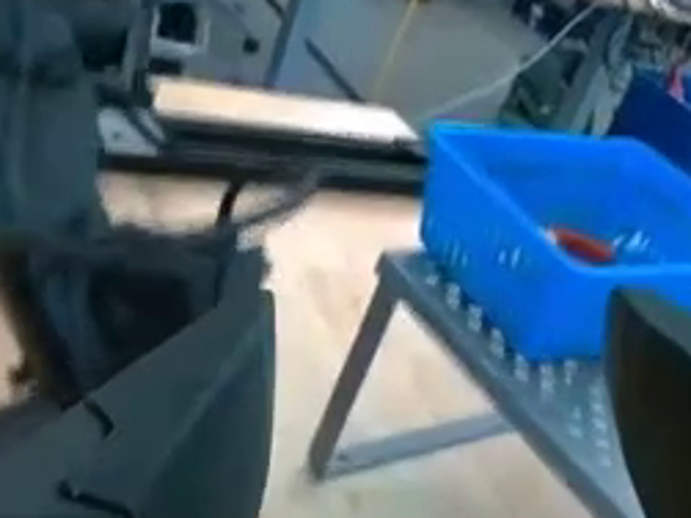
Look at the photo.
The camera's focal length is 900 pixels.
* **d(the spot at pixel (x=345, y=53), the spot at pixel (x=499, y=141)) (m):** 3.091
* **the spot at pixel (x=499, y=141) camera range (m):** 0.437
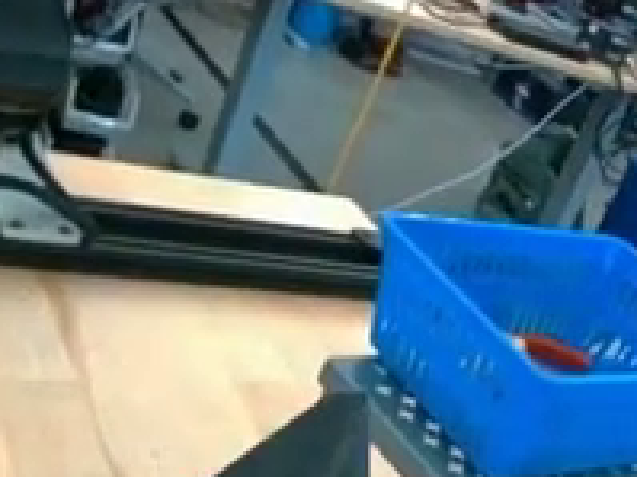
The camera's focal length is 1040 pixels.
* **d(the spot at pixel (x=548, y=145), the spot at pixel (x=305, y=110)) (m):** 0.861
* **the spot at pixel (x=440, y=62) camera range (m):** 4.819
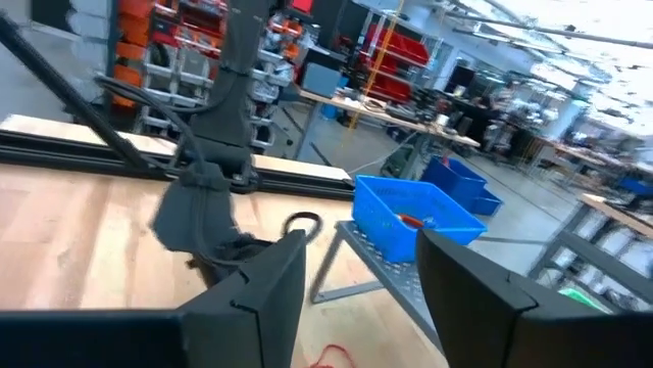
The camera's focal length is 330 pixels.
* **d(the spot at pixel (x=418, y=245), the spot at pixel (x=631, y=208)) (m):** 2.928
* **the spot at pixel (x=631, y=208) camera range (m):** 2.216
